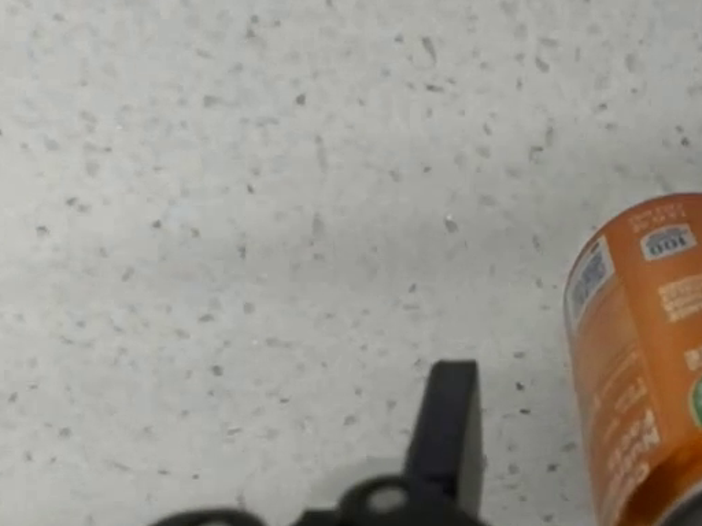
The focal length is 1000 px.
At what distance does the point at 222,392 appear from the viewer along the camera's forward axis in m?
0.255

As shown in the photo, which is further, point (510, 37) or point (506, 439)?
point (506, 439)

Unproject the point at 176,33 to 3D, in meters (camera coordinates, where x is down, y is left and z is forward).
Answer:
(-0.048, 0.035, 0.221)

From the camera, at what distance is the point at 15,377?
0.259 meters

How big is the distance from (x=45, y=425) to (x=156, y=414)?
0.088 feet

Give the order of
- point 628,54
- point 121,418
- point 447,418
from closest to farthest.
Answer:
point 447,418
point 628,54
point 121,418

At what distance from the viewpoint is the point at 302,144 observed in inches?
8.95

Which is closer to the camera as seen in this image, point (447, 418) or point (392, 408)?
point (447, 418)

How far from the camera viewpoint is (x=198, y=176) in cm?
23.3

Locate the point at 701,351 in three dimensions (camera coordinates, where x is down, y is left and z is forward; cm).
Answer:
(1.4, -5.6, 15.5)

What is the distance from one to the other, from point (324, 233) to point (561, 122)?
0.060 meters

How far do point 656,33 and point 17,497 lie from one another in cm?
19.4

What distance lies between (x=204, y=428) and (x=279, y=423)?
0.018 m

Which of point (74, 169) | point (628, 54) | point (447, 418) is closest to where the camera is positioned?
point (447, 418)

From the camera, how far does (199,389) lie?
0.255 metres

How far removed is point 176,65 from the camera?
0.224 meters

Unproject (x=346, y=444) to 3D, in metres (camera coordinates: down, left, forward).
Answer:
(0.046, 0.001, 0.258)

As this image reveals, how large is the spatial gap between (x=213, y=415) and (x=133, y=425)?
0.019 m

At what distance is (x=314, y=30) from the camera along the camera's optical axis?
0.217m

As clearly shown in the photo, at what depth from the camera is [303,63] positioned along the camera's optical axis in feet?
0.722

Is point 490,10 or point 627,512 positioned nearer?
point 627,512

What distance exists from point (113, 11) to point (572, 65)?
0.095 metres

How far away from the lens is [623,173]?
0.725ft
